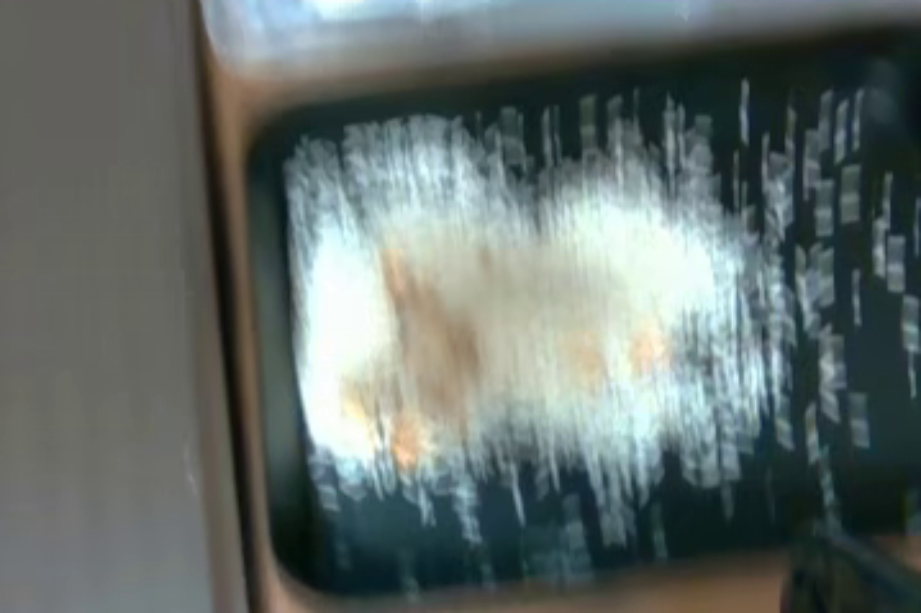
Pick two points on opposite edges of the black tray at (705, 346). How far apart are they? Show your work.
Actual span ≈ 19.5 cm
Endpoints: (668, 56), (731, 550)
Span in the image = √((731 − 668)² + (550 − 56)²) = 498 px
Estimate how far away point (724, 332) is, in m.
0.300
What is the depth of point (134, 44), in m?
0.367
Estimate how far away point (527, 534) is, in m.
0.282
